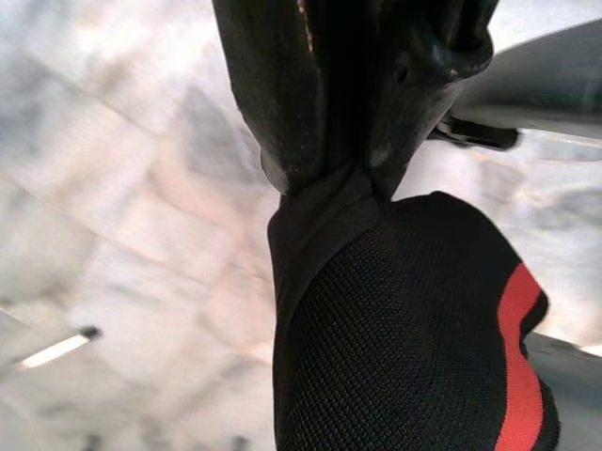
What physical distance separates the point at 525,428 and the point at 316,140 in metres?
0.077

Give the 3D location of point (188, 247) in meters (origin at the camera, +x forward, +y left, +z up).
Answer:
(0.842, 0.254, -0.032)

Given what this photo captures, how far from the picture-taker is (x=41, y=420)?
94.6 centimetres

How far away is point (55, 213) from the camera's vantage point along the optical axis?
838 millimetres

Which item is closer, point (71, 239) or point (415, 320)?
point (415, 320)

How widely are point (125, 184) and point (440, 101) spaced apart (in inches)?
33.79

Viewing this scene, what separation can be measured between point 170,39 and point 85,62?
0.185 metres

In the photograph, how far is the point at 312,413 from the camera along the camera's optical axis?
0.067 metres

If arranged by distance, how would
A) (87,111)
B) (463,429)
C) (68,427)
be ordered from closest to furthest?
(463,429)
(87,111)
(68,427)

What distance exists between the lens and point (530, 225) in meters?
0.778

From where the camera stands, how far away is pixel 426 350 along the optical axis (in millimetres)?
74

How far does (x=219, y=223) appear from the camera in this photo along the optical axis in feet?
2.718

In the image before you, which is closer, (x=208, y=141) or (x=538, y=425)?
(x=538, y=425)

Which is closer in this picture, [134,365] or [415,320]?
[415,320]

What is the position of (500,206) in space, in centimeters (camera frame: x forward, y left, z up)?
(76.3, -40.6, 5.6)

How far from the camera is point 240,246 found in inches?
33.22

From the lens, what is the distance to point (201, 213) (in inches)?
32.40

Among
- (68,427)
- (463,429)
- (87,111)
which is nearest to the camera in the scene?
(463,429)

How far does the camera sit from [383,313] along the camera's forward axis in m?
0.073

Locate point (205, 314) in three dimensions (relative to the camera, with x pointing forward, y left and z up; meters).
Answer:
(0.879, 0.226, -0.190)

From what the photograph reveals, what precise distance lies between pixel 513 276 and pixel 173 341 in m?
0.894

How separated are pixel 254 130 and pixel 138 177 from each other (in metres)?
0.817
